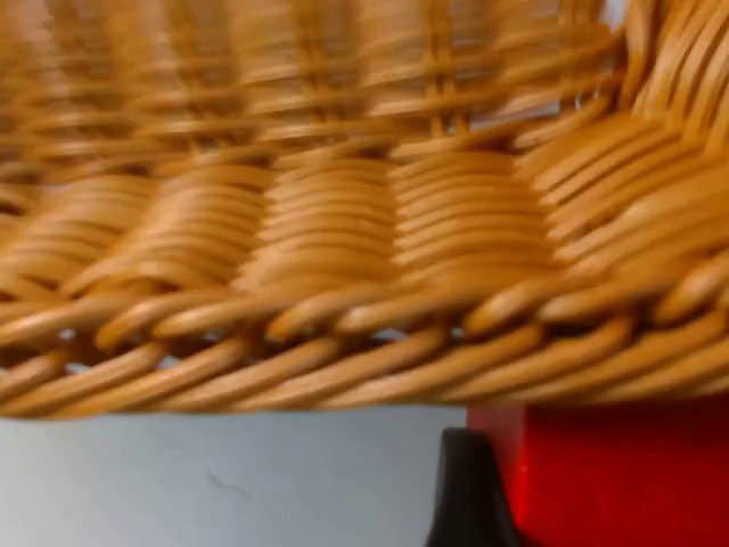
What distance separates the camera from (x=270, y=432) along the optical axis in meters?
0.220

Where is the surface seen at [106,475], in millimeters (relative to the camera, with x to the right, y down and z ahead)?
(-82, 58, 224)

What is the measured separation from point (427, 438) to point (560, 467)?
0.426 ft

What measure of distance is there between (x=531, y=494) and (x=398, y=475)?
0.133 meters

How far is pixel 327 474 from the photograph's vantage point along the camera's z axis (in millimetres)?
218

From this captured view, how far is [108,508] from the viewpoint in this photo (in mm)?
224

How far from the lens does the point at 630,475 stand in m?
0.089

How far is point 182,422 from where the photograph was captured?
8.85 inches

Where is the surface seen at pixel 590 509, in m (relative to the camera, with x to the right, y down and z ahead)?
(0.029, 0.027, 0.088)

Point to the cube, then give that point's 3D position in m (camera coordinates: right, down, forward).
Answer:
[621, 473], at (0.033, 0.023, 0.089)

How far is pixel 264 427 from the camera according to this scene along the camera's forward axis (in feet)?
0.722

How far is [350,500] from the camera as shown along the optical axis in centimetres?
21.8

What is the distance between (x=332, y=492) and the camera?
21.8 cm

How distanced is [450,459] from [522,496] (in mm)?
18

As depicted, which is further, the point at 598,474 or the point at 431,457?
the point at 431,457

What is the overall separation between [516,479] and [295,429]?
136mm

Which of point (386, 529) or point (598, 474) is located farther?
point (386, 529)
